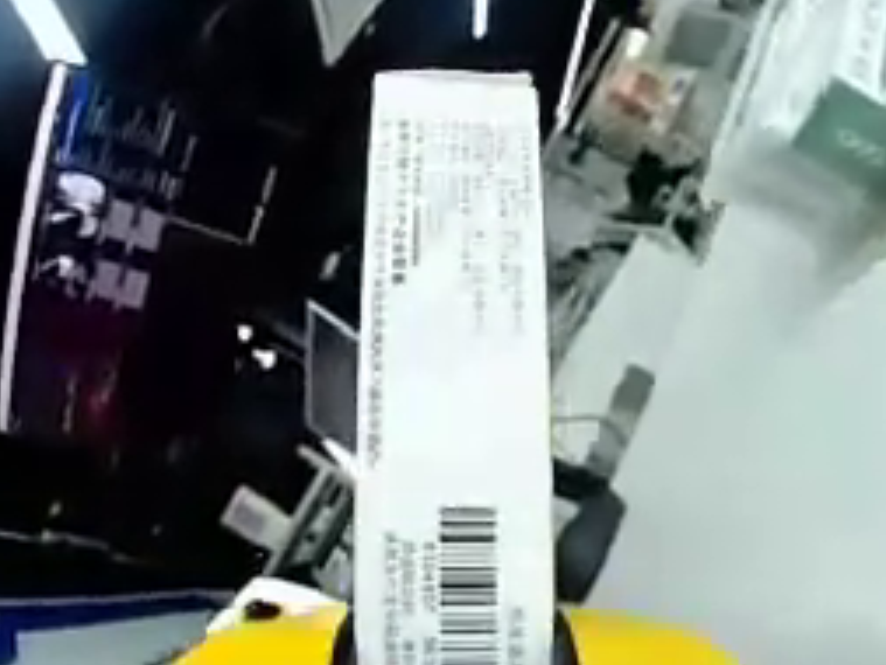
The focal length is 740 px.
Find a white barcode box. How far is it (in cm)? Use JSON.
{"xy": [457, 463], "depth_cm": 10.8}
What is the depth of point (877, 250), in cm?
28.1
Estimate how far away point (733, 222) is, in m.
0.672
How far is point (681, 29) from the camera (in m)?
3.224
